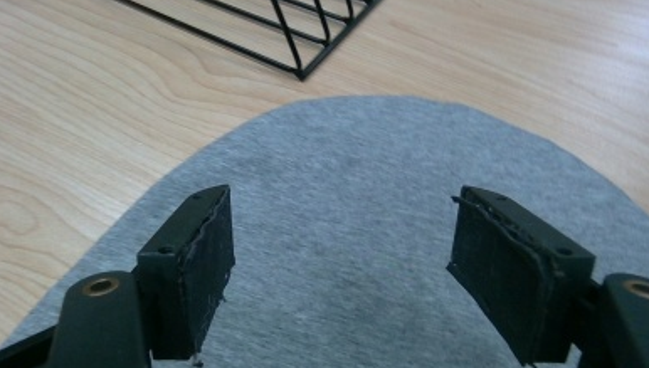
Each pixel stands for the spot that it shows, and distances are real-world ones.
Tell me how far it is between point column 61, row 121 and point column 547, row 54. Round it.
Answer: Approximately 29 cm.
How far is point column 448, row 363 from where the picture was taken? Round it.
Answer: Depth: 13 cm.
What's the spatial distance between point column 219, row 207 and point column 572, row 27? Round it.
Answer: The distance is about 29 cm.
